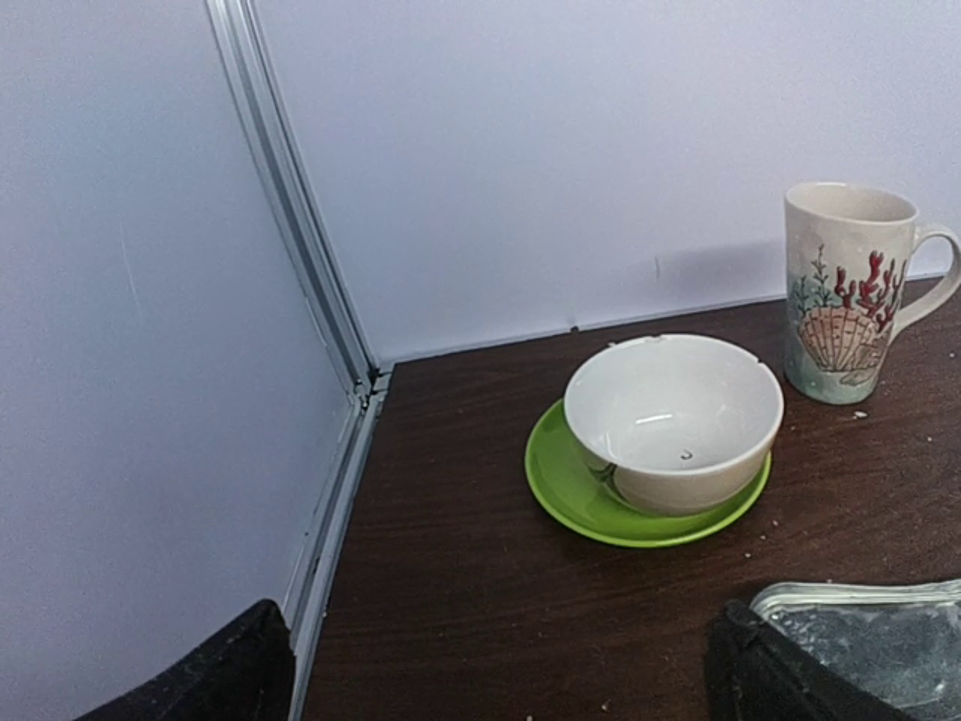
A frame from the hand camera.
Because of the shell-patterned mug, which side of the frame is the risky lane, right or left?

right

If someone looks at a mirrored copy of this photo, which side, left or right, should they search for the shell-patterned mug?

left

